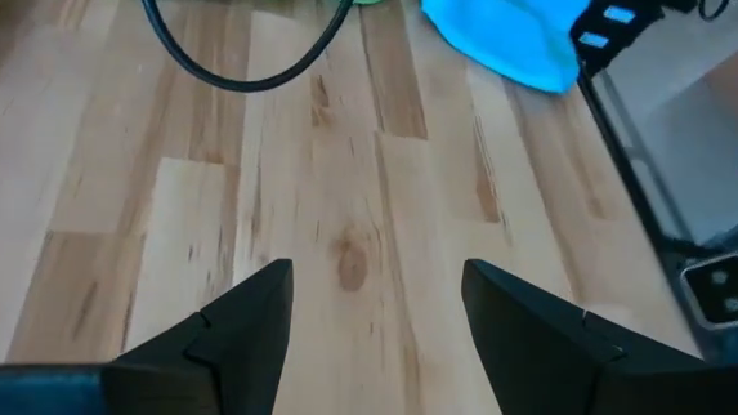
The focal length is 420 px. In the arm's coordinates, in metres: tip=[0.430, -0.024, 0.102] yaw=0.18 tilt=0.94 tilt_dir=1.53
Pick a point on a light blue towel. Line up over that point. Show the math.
Light blue towel: pixel (502, 14)
Going straight down, the gripper lands at: (301, 367)
Offset right in the picture: about 0.164 m
Offset up in the picture: about 0.316 m
Picture right, in the arm's axes = (cos(yaw), sin(yaw)) = (cos(0.18), sin(0.18)) = (0.984, 0.179)
Picture up, in the arm's axes = (-sin(yaw), cos(yaw)) = (-0.179, 0.984)
Move = offset right * picture right + offset up * picture up = 0.164 * (0.984, 0.179) + 0.316 * (-0.179, 0.984) = (0.105, 0.340) m
Target = tip + move = (0.430, -0.024) + (0.105, 0.340) = (0.535, 0.316) m
Distance to move = sqrt(0.105^2 + 0.340^2) = 0.356 m
Already lined up (within 0.02 m)? 0.356 >= 0.02, so no
